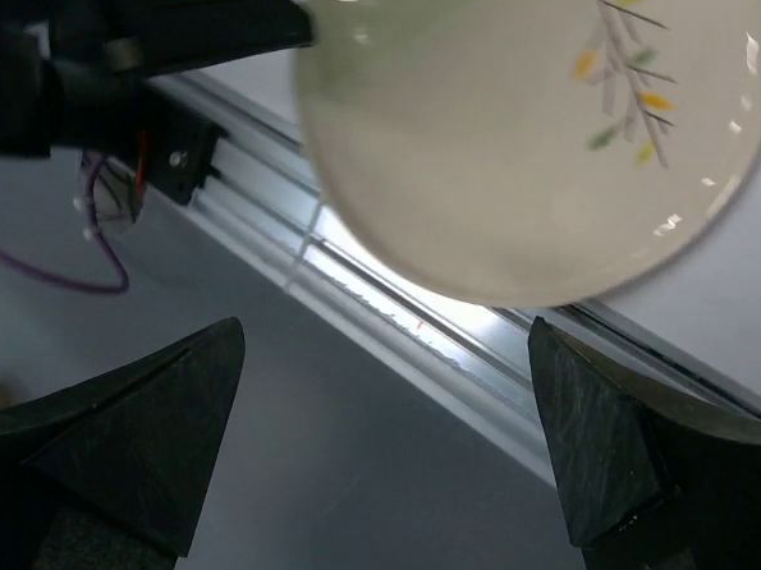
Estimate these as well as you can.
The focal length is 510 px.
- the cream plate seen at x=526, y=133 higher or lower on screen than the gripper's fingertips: Higher.
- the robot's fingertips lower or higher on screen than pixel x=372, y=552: Higher.
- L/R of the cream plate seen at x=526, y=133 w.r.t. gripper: Right.
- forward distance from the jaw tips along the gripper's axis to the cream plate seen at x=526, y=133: 136 millimeters.
